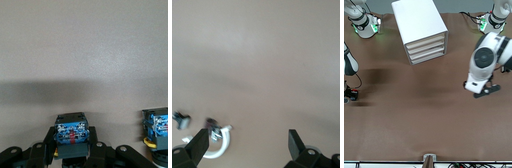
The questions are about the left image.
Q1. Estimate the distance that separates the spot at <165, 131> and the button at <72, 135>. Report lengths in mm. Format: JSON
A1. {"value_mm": 97}

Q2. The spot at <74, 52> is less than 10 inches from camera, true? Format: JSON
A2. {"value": true}

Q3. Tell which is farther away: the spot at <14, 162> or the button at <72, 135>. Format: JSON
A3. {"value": "button at <72, 135>"}

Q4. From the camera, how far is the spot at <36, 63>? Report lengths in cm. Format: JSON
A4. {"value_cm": 16.1}

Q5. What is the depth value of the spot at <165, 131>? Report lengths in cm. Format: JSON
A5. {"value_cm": 14.2}

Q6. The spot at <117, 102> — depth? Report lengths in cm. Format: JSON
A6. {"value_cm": 16.6}

